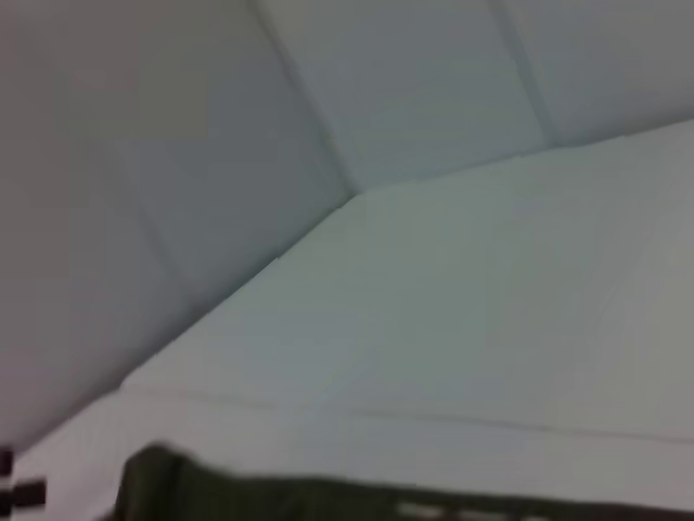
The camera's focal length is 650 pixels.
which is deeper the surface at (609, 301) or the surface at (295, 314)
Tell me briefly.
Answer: Farther: the surface at (295, 314)
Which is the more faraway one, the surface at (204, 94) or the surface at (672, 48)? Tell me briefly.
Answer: My answer is the surface at (204, 94).
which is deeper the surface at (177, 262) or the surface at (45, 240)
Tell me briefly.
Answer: The surface at (177, 262) sits farther back.
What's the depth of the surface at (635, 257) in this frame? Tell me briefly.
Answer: Approximately 57.0 centimetres.
